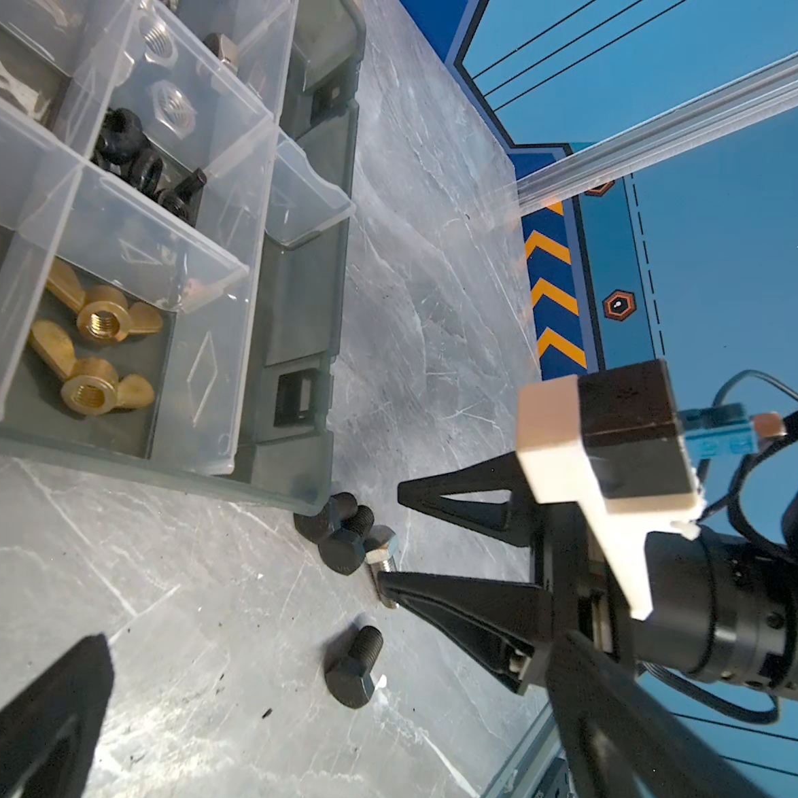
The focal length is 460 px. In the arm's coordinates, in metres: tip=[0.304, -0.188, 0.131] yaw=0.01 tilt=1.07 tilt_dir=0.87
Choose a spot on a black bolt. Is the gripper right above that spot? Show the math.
Black bolt: at (351, 686)
Spot straight below the gripper: (76, 607)
Gap right in the image ~ 0.144 m
Gap up in the image ~ -0.053 m
Image right, in the arm's axes = (cos(yaw), sin(yaw)) = (cos(0.01), sin(0.01)) = (1.000, 0.010)
Image up, in the arm's axes = (-sin(yaw), cos(yaw)) = (-0.010, 1.000)
Move = gap right * image right + gap up * image up = 0.144 * (1.000, 0.010) + (-0.053) * (-0.010, 1.000) = (0.145, -0.052) m
Target = tip + move = (0.304, -0.188) + (0.145, -0.052) = (0.449, -0.240) m
Distance to move = sqrt(0.145**2 + (-0.052)**2) = 0.154 m
Lined up (within 0.02 m)? 0.154 >= 0.02, so no
